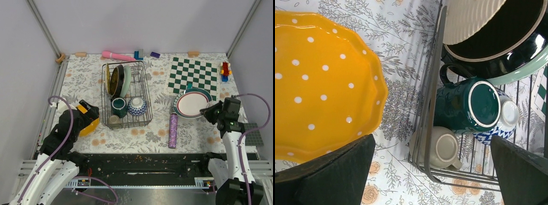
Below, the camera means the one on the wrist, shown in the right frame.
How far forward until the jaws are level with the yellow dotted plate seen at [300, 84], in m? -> Roughly 0.12 metres
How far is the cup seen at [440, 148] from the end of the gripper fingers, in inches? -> Roughly 5 inches
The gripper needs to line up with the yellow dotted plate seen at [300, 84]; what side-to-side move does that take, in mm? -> Left: 172 millimetres
